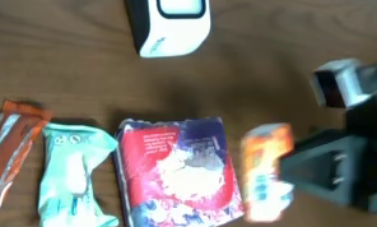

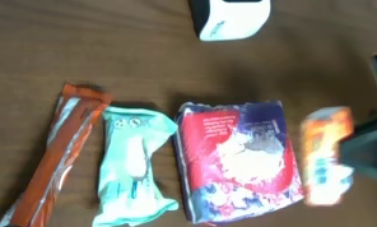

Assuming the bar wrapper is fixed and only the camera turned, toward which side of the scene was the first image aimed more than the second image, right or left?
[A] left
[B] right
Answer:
B
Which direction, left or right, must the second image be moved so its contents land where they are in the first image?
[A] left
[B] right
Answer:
A
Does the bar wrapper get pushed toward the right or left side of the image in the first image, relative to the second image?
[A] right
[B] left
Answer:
B
